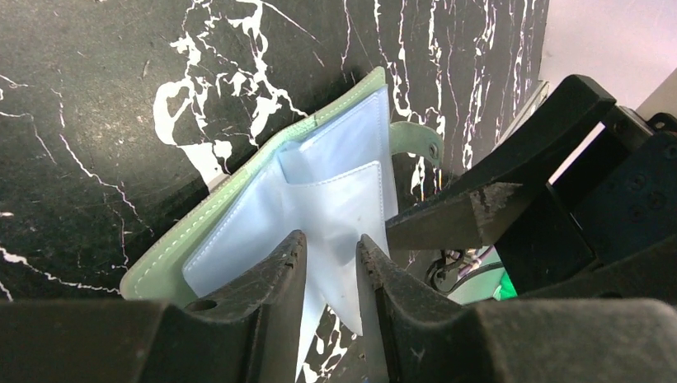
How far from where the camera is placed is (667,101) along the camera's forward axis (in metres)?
0.143

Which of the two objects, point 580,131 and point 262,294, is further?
point 580,131

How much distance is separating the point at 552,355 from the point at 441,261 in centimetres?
36.1

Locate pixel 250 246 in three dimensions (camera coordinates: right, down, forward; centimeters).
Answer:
(-3.4, 2.1, 13.6)

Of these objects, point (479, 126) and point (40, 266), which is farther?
point (479, 126)

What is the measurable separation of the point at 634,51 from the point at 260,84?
1.855 feet

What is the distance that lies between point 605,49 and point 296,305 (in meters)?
0.592

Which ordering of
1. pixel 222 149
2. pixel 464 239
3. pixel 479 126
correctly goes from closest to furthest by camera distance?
pixel 222 149, pixel 464 239, pixel 479 126

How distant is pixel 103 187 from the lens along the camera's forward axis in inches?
4.12

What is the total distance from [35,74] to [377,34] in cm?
15.4

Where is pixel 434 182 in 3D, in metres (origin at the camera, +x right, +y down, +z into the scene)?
(0.083, -0.008, 0.311)

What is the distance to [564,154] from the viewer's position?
0.510 ft

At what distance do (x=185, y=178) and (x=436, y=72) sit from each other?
0.203 m

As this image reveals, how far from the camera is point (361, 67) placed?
0.189 meters

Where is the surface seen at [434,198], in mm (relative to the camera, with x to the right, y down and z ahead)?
(47, 3, 174)

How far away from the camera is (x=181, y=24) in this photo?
111 mm

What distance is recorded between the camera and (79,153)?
9.8 cm

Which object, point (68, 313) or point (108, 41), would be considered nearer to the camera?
point (68, 313)

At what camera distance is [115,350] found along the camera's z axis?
1.20 inches

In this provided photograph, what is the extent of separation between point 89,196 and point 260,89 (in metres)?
0.071

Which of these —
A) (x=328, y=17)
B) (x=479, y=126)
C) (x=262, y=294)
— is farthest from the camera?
(x=479, y=126)

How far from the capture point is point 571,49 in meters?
0.522

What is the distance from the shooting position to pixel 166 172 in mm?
119
